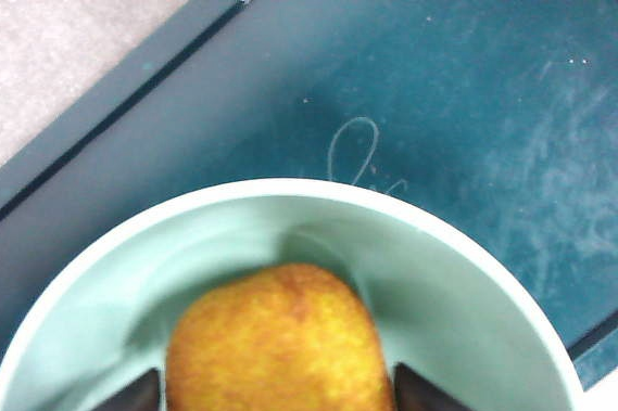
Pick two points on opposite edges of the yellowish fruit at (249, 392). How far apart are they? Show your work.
Actual size ≈ 5.1 cm
Opposite edges: (166, 392), (391, 392)
Size in pixels = 391 - 166 = 225 px
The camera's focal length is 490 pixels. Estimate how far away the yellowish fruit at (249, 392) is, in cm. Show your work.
Depth = focal length × actual size / size in pixels = 490 × 5.1 / 225 = 11.1 cm
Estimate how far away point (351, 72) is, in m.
0.15
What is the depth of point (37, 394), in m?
0.11
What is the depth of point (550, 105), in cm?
14.8
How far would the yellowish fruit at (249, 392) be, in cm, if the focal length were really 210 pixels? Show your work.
Depth = focal length × actual size / size in pixels = 210 × 5.1 / 225 = 4.8 cm
